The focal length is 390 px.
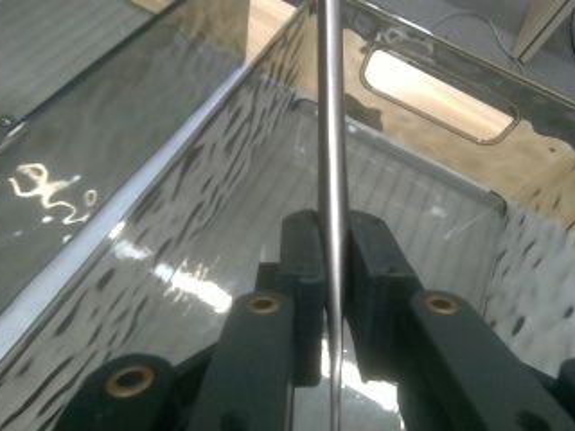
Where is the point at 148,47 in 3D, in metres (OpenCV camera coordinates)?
(-0.059, -0.072, 0.168)

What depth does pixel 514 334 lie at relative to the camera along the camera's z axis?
164 mm

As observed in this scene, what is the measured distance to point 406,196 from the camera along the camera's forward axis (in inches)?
9.13

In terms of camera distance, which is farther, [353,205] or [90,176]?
[353,205]

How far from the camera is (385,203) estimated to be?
0.228 m

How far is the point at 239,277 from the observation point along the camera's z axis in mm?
196

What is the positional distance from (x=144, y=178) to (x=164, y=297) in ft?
0.224

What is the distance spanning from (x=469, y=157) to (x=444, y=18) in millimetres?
1476

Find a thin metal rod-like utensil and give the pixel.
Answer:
(329, 108)

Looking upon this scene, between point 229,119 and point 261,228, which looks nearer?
point 229,119

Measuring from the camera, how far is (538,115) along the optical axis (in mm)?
184

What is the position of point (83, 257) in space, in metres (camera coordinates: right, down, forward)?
(-0.098, 0.020, 0.189)

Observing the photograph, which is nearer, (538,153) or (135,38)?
(135,38)

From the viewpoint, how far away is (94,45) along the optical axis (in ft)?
0.809

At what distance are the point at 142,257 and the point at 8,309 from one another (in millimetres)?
79

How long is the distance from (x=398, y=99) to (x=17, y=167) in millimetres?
186

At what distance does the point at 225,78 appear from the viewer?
0.812 feet

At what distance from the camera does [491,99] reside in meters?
0.191
